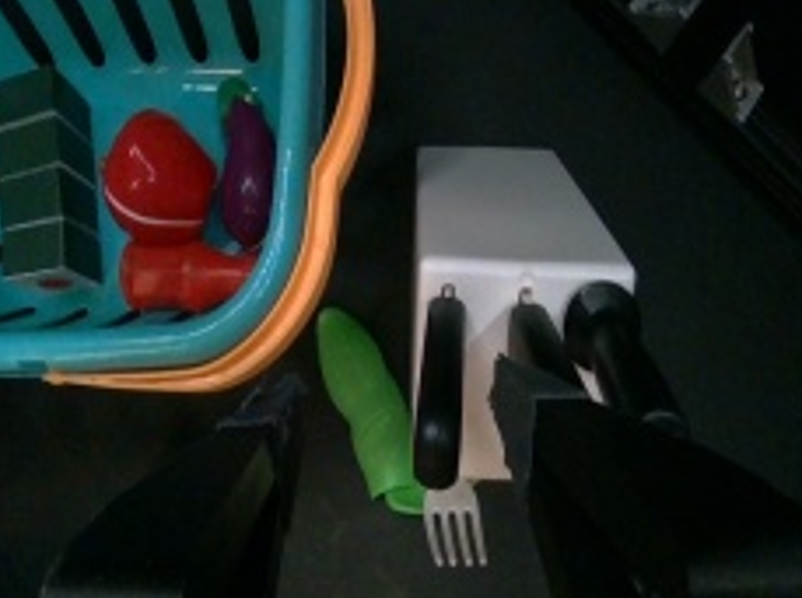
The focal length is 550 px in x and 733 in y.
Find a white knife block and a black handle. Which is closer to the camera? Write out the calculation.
White knife block: pixel (499, 229), depth ≈ 19.3 cm
Black handle: pixel (439, 407), depth ≈ 14.5 cm
Depths: 14.5 < 19.3
Closer: black handle
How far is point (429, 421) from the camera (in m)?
0.144
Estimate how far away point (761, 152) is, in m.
0.281
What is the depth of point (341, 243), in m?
0.313
